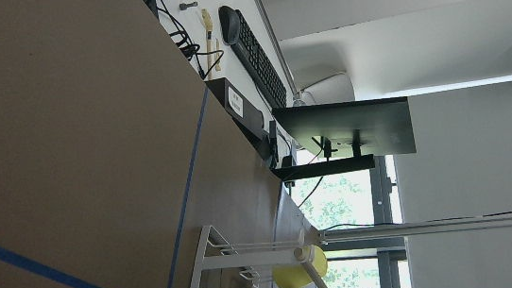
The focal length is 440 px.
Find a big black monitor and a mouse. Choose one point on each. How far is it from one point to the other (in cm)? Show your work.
Big black monitor: at (359, 129), depth ~ 113.6 cm
Mouse: at (230, 19), depth ~ 119.3 cm
Gap across the image ~ 45.3 cm
Depth gap = 119.3 - 113.6 = 5.7 cm
Distance = sqrt(gap across the image**2 + depth gap**2) = sqrt(45.3**2 + 5.7**2) = 45.7 cm
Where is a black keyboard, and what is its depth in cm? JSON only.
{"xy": [250, 54], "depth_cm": 132.8}
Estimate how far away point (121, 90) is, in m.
0.574
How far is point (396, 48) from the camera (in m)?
2.483
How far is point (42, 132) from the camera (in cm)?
44.1
